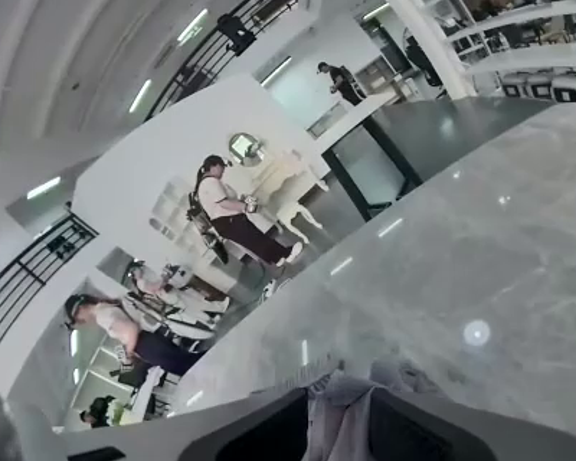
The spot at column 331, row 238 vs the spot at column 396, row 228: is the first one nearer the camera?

Nope.

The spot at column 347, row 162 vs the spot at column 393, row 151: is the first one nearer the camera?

Nope.

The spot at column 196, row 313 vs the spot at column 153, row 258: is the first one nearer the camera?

Yep.

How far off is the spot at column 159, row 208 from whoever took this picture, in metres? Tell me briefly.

3.70m.

